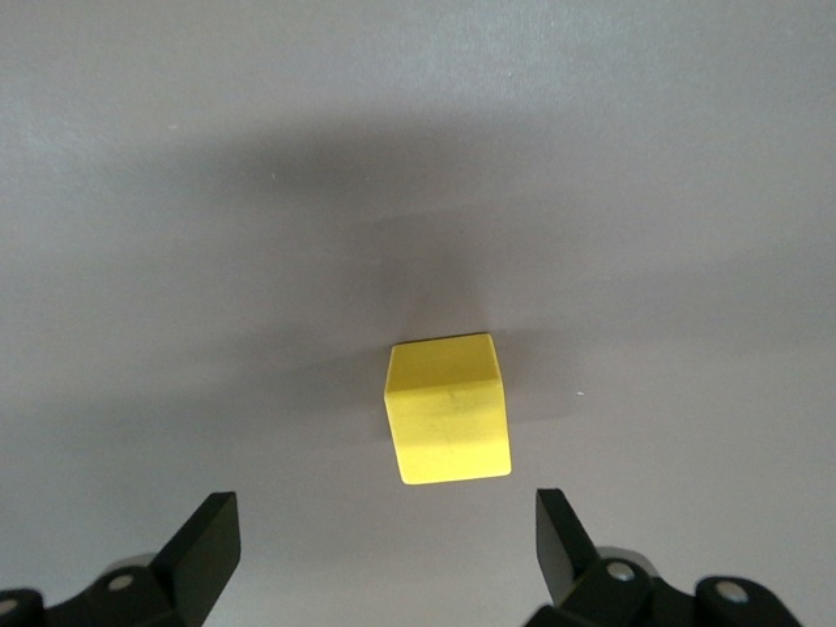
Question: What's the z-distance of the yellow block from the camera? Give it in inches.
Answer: 8.1

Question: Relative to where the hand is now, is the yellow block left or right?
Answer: right

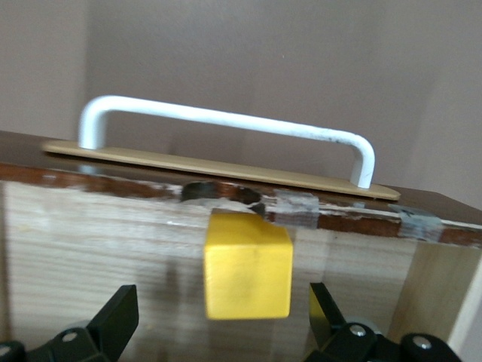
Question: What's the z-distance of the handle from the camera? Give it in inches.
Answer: 6.1

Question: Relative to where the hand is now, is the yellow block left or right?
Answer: right

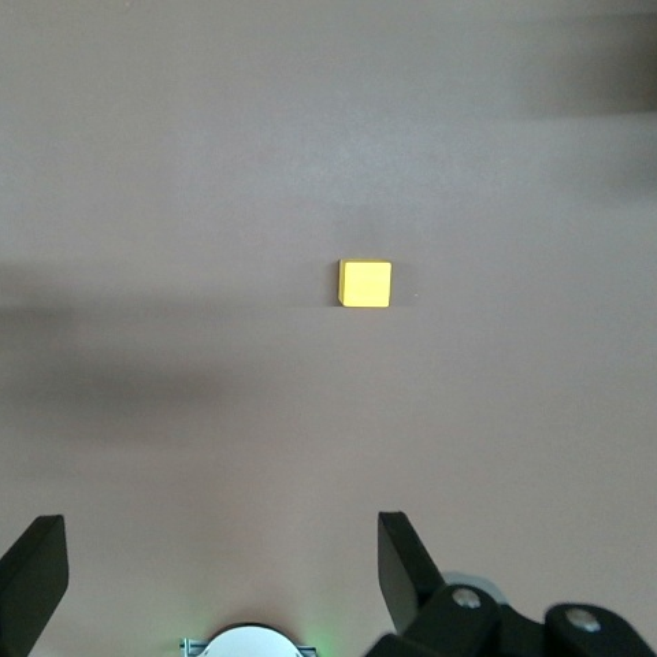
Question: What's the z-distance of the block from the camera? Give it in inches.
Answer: 22.7

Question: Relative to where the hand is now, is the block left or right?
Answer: right

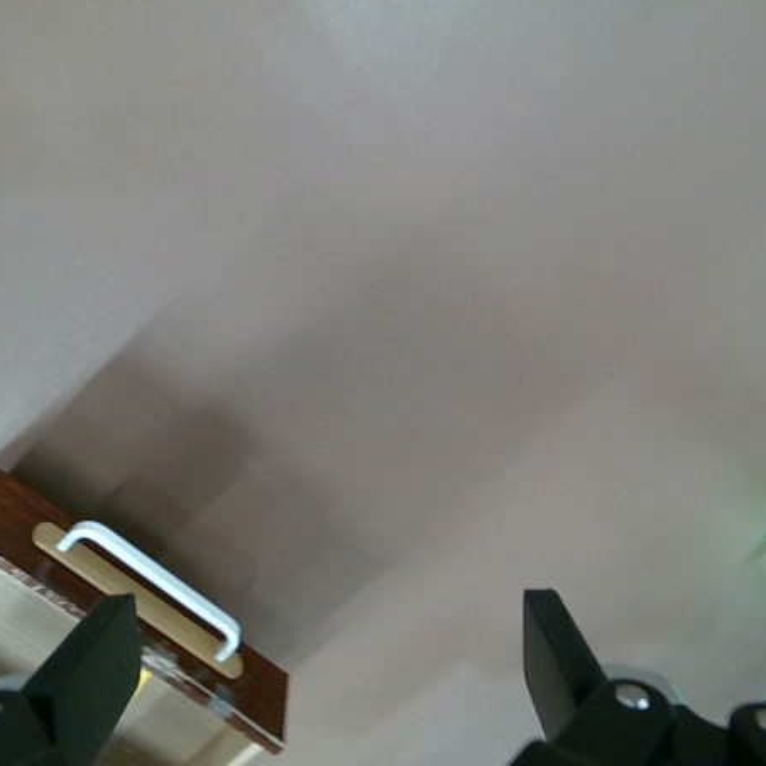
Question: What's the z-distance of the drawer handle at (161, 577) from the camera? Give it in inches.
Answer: 20.3

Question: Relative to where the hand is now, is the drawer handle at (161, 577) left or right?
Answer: left

